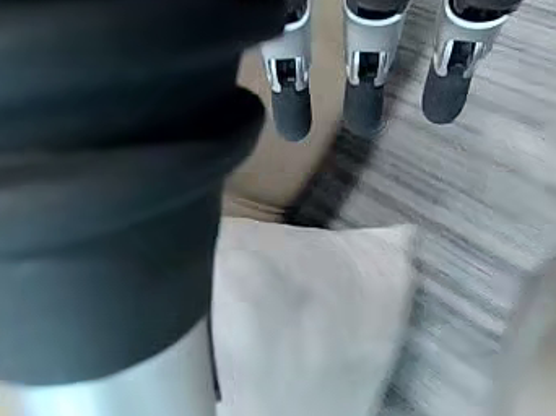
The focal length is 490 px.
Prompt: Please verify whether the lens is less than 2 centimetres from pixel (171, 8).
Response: nope

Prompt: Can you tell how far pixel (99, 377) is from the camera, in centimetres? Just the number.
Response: 6.5

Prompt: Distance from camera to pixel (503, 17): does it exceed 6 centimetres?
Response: yep

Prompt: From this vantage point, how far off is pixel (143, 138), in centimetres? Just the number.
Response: 5.5

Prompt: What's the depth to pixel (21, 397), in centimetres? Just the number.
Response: 6.8

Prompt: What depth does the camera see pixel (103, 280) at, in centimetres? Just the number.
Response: 6.0

